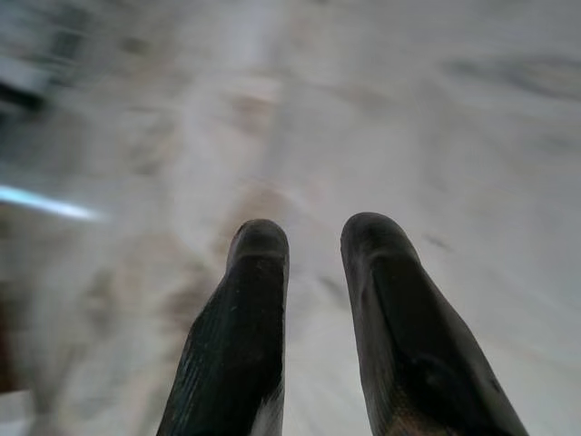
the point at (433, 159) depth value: 76.6 cm
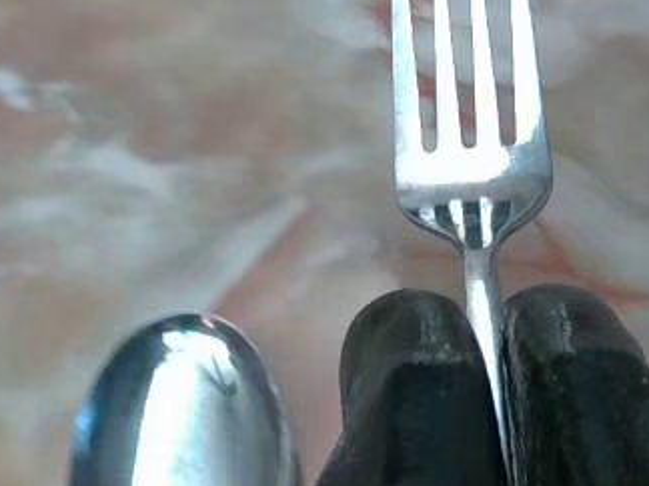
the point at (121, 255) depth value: 20.2 cm
